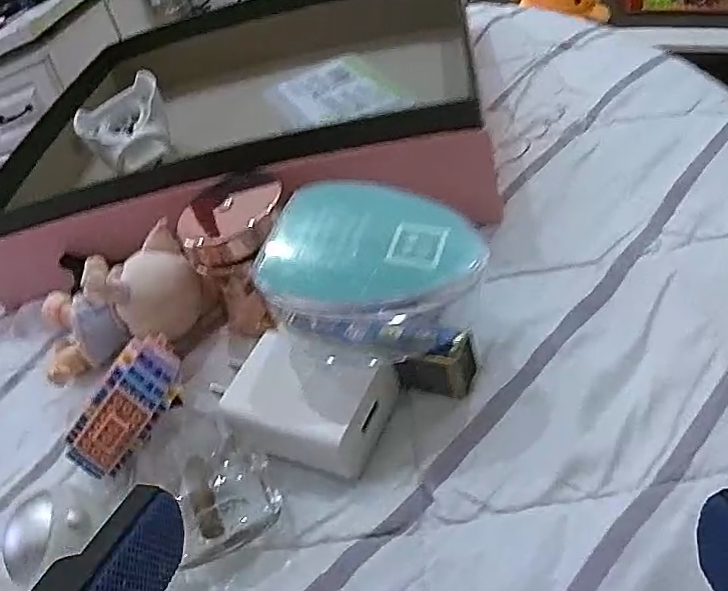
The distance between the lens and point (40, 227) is 0.27 metres.
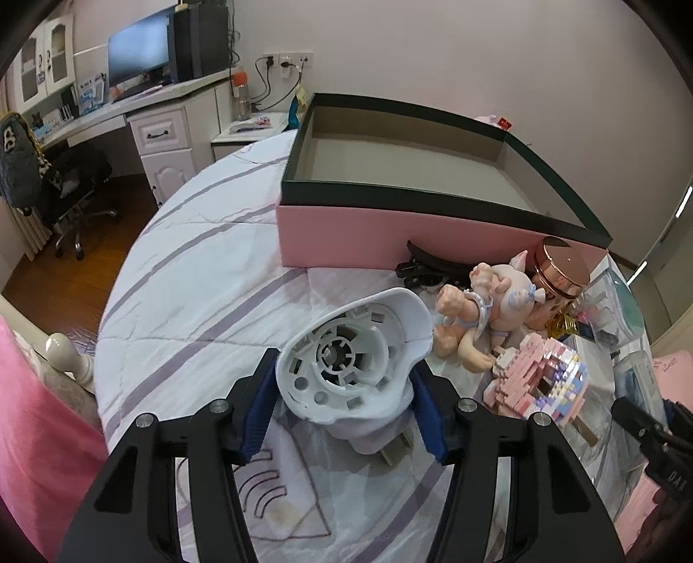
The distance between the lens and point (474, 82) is 0.92 metres.
